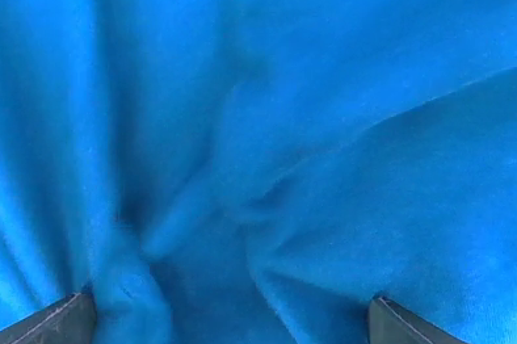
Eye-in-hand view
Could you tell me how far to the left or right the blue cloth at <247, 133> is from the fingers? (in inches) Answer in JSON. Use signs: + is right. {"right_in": 0.2}
